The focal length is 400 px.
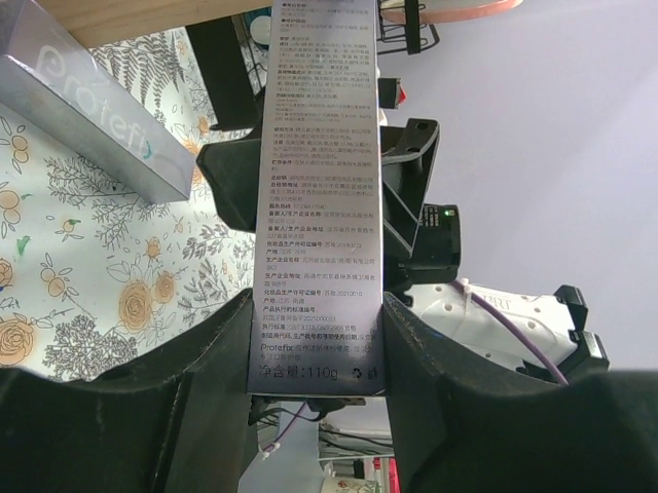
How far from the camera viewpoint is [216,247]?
18.52 inches

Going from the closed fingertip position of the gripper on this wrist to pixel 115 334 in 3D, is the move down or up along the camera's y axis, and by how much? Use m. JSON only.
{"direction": "down", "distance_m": 0.047}

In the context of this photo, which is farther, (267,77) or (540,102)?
(540,102)

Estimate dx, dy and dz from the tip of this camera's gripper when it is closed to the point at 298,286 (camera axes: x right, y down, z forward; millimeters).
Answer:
(-6, -6, -16)

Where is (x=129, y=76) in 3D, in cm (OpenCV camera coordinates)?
(-16.3, -14.8, 34.0)

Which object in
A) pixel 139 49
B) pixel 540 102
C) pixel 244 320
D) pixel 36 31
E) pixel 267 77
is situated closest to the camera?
pixel 244 320

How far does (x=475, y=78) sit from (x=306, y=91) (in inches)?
26.99

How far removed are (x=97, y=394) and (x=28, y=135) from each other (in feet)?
0.893

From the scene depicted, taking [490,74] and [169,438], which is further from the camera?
[490,74]

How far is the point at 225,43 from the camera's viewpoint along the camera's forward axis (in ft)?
1.281

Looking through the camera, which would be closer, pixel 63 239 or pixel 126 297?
pixel 63 239

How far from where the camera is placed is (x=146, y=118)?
0.300 meters

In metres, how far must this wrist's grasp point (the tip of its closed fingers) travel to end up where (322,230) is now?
0.027

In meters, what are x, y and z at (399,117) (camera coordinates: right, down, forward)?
(0.150, -0.253, 0.766)

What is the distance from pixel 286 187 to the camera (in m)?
0.143

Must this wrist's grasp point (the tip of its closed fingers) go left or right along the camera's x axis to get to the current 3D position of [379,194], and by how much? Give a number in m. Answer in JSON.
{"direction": "right", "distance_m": 0.022}

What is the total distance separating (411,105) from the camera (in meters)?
0.758

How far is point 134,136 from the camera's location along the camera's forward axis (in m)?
0.286

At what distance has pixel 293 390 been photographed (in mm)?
126

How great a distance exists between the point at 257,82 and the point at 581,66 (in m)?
0.552

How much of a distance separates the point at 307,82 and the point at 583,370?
0.390 metres

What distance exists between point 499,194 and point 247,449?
597mm

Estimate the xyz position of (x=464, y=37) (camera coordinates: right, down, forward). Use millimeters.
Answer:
(259, -385, 722)

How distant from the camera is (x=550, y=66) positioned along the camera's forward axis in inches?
27.34

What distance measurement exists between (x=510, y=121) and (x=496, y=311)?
0.470m

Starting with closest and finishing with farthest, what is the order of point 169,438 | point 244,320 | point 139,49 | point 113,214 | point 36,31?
point 169,438
point 244,320
point 36,31
point 113,214
point 139,49

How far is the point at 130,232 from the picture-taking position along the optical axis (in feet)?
1.084
